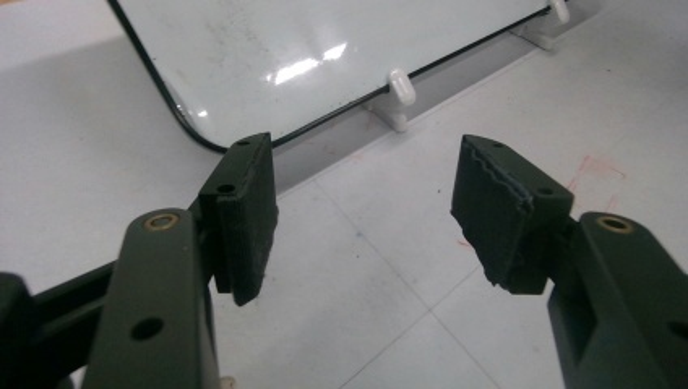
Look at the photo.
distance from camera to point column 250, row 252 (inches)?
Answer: 3.3 in.
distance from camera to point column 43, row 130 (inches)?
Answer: 8.2 in.
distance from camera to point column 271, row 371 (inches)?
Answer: 5.5 in.
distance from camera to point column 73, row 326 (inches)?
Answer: 2.4 in.
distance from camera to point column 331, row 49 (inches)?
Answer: 7.4 in.
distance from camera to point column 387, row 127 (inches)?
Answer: 8.9 in.
